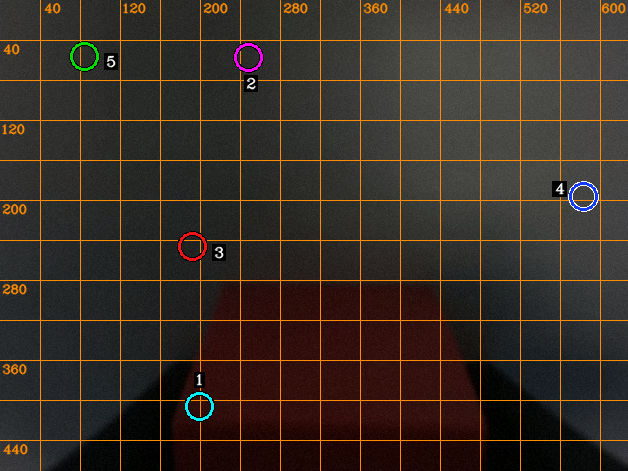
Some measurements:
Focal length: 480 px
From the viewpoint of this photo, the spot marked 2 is nine centimetres away.
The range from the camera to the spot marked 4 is ten centimetres.
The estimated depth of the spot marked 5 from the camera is nine centimetres.
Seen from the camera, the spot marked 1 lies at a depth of seven centimetres.
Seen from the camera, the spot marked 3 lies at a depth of ten centimetres.
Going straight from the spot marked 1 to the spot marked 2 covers six centimetres.
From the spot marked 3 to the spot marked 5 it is four centimetres.
